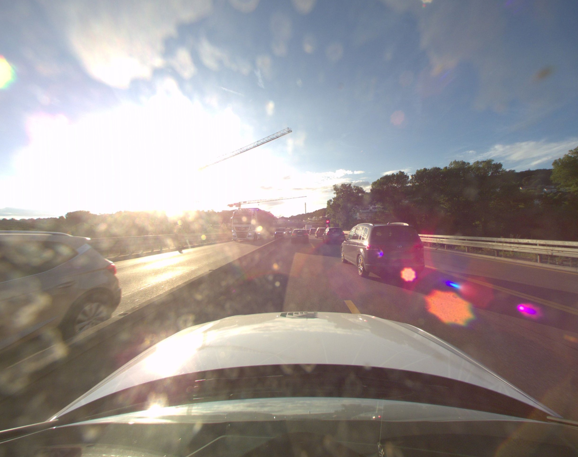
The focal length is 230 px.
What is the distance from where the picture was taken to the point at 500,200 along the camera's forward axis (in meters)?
74.9

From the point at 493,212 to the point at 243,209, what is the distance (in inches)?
3280

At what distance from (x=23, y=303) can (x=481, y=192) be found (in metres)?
96.7

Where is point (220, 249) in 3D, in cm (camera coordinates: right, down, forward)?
(-482, 149, 1646)

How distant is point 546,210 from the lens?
194ft

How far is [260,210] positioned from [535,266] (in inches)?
1022

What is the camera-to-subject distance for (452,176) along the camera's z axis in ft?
249

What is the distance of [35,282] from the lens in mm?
2491

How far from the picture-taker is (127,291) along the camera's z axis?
3.74m

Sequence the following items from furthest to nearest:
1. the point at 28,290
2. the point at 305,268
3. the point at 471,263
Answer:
the point at 471,263 → the point at 305,268 → the point at 28,290

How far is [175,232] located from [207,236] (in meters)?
6.69

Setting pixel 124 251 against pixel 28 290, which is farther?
pixel 124 251

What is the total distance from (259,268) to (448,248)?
13489 mm

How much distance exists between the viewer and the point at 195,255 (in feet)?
43.0

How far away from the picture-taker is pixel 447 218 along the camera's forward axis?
73.7 m

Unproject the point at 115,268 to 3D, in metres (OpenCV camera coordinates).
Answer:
(-2.63, 0.61, 3.58)

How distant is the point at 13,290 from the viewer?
2.30 meters

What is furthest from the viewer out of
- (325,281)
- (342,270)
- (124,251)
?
(342,270)

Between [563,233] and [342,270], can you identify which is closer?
[342,270]

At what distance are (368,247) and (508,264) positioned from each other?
22.3 feet

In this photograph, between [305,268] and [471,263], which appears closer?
[305,268]

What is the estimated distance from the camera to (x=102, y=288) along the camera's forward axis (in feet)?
10.8

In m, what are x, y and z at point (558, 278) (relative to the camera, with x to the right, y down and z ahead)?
(7.62, 1.39, 6.27)
